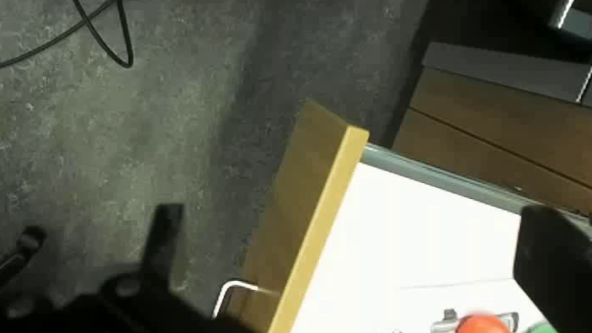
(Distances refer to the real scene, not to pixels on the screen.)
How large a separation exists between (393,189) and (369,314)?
6.83 inches

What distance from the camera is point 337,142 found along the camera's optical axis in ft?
1.56

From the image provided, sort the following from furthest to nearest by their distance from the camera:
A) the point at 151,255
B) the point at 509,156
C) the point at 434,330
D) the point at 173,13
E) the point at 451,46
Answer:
the point at 173,13 > the point at 451,46 > the point at 509,156 > the point at 434,330 > the point at 151,255

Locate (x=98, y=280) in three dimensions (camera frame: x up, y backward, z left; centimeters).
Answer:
(-25.1, -133.2, 43.4)

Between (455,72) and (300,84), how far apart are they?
1.169 feet

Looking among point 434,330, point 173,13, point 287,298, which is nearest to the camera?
point 287,298

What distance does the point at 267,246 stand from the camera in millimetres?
571

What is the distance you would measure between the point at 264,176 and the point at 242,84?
20.4 centimetres

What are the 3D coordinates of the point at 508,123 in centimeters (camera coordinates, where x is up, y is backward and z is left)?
(6.0, -89.4, -29.1)

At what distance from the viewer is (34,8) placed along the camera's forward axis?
1191 mm

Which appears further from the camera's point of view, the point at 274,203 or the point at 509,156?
the point at 509,156

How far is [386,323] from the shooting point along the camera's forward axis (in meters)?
0.64

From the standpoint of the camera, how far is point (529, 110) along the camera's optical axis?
85.6 centimetres

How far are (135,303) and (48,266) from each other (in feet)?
4.34

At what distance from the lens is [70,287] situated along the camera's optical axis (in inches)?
52.32

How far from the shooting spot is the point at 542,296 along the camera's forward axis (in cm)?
15.4

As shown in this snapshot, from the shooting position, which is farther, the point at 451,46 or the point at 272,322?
the point at 451,46

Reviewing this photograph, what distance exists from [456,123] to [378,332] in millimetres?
487

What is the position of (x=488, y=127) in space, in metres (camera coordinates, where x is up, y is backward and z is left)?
(0.058, -0.943, -0.279)

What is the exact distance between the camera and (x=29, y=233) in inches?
49.76

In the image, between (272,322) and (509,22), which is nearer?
(272,322)

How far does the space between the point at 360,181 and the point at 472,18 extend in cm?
64.2

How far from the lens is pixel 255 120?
1308 millimetres
